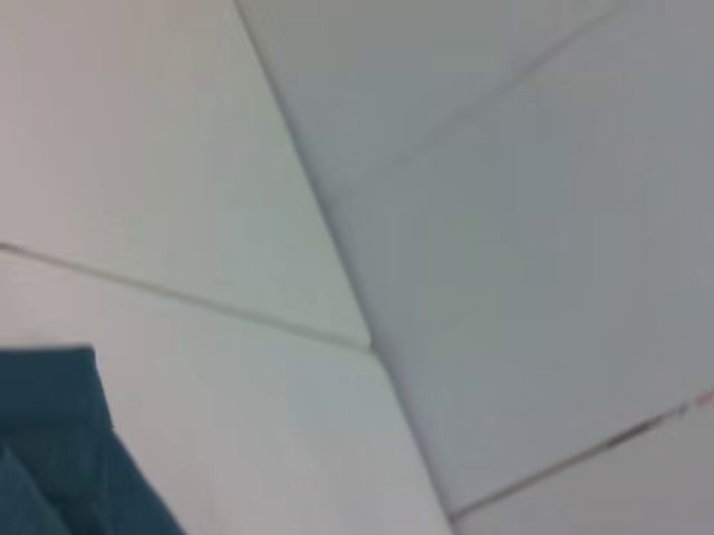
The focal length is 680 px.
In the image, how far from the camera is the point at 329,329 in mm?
633

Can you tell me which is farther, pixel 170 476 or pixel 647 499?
pixel 647 499

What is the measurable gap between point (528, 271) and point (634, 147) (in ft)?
0.47

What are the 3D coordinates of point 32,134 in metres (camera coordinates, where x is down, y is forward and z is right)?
(-0.081, 0.404, -0.186)

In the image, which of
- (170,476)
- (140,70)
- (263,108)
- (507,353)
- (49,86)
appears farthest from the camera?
(263,108)

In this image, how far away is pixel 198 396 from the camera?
1.353ft

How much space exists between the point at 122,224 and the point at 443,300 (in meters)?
0.36

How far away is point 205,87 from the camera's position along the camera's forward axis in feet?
2.17

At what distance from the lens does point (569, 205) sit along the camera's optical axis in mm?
636

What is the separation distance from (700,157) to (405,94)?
29.8cm

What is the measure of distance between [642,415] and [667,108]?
0.875 feet

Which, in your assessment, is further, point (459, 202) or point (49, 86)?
point (459, 202)

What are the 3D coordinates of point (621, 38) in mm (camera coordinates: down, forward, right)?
(-212, 620, 246)

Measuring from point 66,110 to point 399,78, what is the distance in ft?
1.29

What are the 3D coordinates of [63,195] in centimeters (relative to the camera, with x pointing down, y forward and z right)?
(-4.5, 39.9, -16.6)

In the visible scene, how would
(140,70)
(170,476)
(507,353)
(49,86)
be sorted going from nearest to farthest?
(170,476), (49,86), (140,70), (507,353)

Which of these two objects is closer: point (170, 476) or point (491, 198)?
point (170, 476)

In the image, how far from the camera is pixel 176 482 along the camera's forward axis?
1.186 ft

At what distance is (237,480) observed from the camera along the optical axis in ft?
1.33

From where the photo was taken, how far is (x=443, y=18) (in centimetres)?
71.7

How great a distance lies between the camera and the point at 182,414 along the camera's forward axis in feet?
1.29

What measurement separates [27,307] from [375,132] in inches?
19.27

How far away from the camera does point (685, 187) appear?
587 millimetres
